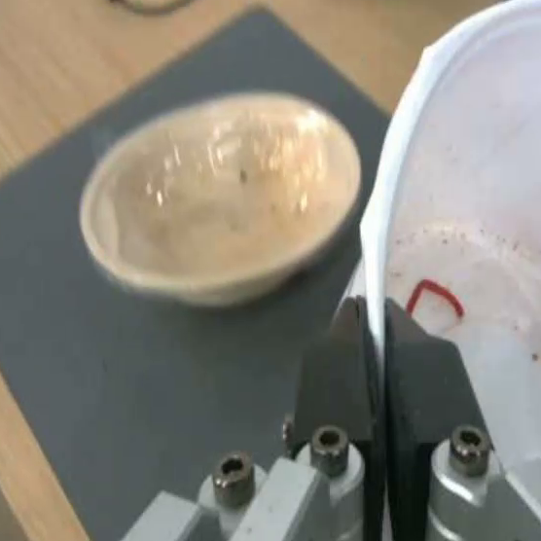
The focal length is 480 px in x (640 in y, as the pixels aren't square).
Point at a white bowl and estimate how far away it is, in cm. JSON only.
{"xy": [214, 200], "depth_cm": 40.8}
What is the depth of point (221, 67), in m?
0.515
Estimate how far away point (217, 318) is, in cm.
39.1
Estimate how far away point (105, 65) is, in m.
0.516
